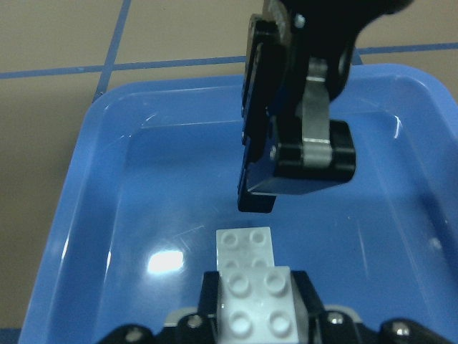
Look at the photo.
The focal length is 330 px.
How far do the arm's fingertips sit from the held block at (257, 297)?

Around 20 mm to the held block at (257, 297).

